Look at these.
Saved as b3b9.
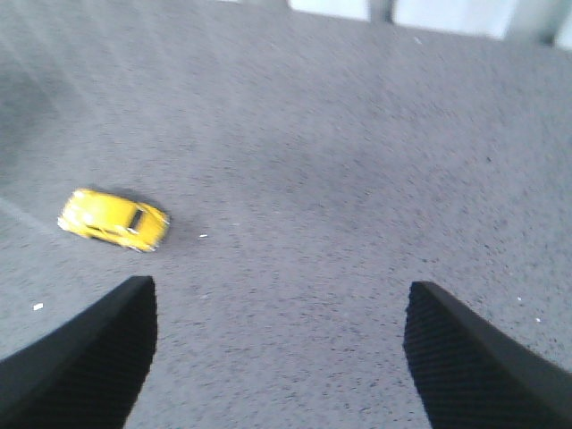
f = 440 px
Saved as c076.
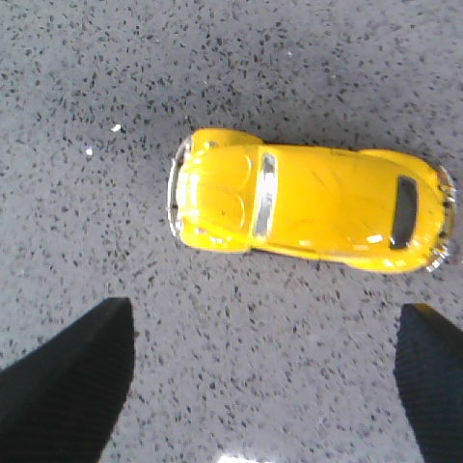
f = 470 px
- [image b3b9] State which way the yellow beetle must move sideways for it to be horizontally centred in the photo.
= right
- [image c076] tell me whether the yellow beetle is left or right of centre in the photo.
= right
